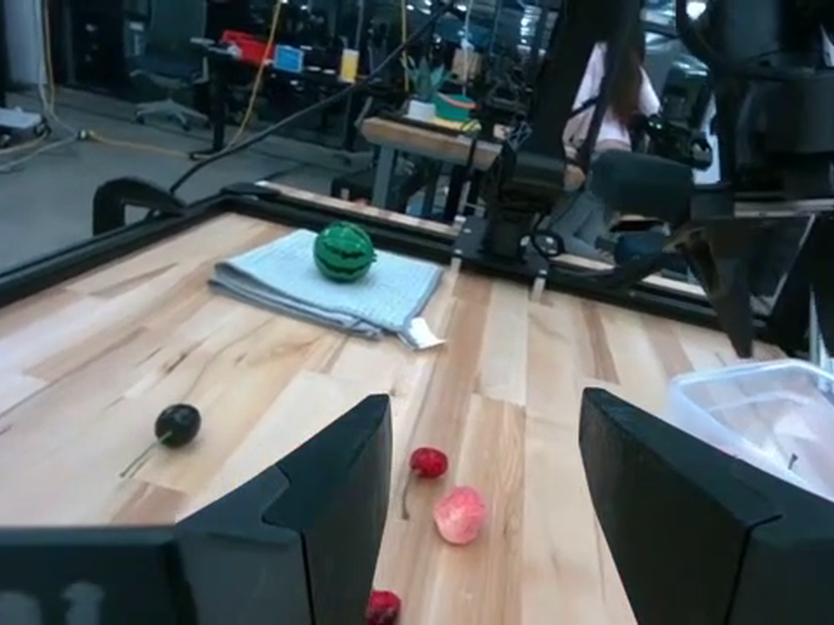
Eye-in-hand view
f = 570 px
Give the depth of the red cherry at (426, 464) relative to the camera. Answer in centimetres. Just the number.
34.1
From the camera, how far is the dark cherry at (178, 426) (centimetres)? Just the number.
31.9
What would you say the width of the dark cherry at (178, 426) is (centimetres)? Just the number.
2.4
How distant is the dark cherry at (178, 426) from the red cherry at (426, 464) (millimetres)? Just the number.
145
